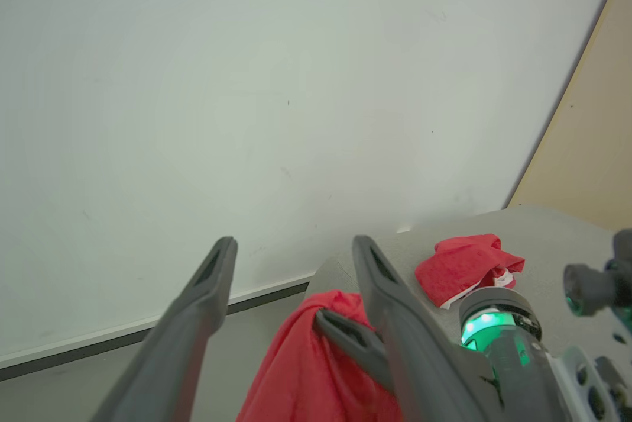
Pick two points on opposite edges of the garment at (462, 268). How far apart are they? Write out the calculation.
True span ~ 16.6 cm
Edge pixels: (419, 282), (510, 253)
Span in the image = sqrt((510 - 419)**2 + (282 - 253)**2) = 96 px
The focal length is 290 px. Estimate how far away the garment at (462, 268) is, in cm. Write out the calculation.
Depth = focal length * true span / span in the image = 290 * 16.6 / 96 = 50.1 cm
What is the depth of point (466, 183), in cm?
122.4
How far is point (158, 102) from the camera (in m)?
0.520
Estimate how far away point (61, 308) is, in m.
0.598
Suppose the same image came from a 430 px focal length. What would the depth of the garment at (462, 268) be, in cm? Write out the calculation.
Depth = focal length * true span / span in the image = 430 * 16.6 / 96 = 74.4 cm
